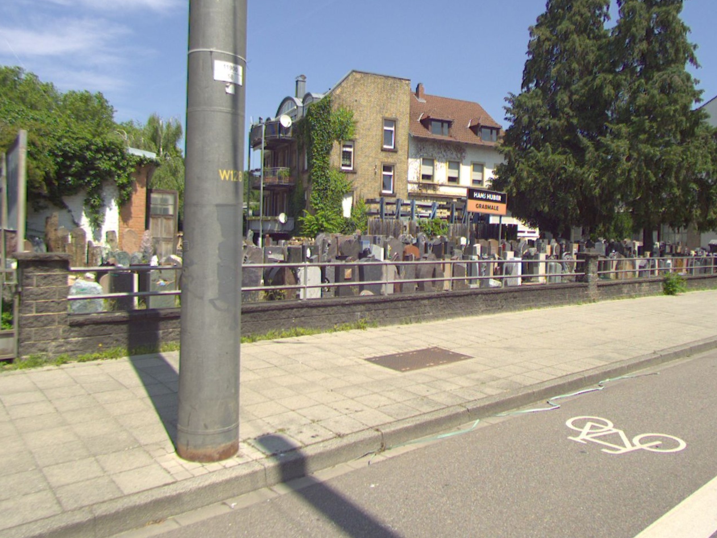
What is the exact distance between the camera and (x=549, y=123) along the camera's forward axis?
27618 millimetres

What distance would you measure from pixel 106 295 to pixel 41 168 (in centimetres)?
975

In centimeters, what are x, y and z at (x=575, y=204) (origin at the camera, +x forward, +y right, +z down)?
(2610, 1006, -288)

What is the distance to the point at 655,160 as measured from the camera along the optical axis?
23470 millimetres

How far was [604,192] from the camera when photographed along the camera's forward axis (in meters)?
25.5

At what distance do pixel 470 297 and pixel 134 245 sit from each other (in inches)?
459

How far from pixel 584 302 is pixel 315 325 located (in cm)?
694

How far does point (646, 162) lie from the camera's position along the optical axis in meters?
23.2

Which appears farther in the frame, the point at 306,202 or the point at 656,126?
the point at 306,202

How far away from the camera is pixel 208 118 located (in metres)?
3.48

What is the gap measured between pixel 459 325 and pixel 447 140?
34.6 meters

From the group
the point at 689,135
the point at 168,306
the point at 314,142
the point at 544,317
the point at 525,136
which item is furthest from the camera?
the point at 314,142

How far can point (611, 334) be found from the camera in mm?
8531

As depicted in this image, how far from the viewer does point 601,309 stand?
11.1 m

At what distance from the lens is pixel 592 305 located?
1156 centimetres

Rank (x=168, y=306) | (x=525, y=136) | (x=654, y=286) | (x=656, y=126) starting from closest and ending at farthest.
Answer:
1. (x=168, y=306)
2. (x=654, y=286)
3. (x=656, y=126)
4. (x=525, y=136)

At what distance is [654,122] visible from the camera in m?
23.3

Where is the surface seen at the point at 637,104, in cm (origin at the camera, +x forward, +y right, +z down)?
(2397, 1196, -678)

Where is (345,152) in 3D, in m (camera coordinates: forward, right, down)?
(38.44, -0.91, -7.73)

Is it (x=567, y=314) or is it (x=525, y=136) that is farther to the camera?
(x=525, y=136)

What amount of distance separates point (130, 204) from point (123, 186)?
0.68m

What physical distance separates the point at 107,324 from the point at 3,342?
0.92 metres

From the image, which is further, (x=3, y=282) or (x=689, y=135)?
(x=689, y=135)
